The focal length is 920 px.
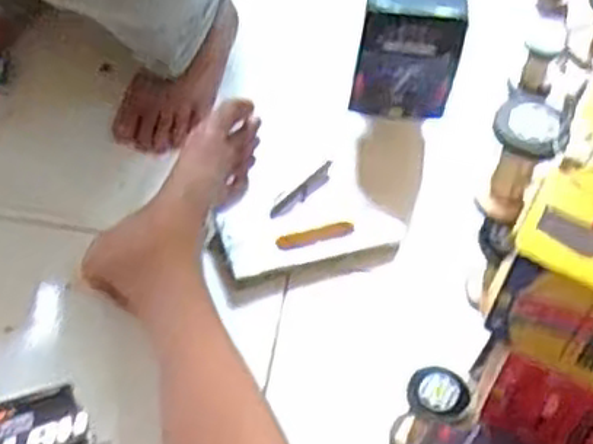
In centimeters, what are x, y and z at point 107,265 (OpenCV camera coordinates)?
(-17.6, 4.1, 84.3)

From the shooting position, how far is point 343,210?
95.7cm

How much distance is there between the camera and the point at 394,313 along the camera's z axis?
35.77 inches

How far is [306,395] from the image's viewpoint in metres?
0.845

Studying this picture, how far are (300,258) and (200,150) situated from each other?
147mm

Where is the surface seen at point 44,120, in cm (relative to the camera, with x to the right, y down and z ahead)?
(-28.2, -11.4, 101.0)

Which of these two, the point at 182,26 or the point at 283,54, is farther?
the point at 283,54

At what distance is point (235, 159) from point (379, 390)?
10.54 inches

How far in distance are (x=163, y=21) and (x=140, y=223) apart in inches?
7.45

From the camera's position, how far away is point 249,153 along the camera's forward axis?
93.7 cm

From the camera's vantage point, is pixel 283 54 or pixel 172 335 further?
pixel 283 54

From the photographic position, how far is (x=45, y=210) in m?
1.019

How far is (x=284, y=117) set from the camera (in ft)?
3.391

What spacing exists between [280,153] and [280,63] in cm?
16.1

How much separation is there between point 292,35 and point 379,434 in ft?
1.738

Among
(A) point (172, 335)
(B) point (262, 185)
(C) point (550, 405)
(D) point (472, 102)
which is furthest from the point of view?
(D) point (472, 102)

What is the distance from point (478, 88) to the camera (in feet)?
3.533

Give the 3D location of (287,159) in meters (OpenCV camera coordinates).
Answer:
(-0.010, -0.067, 0.988)

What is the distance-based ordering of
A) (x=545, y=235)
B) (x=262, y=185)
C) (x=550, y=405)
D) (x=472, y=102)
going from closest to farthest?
(x=545, y=235) < (x=550, y=405) < (x=262, y=185) < (x=472, y=102)

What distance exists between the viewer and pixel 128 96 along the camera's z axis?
1018mm

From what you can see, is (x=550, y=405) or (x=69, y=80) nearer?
(x=550, y=405)

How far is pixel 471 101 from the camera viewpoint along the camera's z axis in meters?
1.067

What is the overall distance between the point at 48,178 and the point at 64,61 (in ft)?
0.433
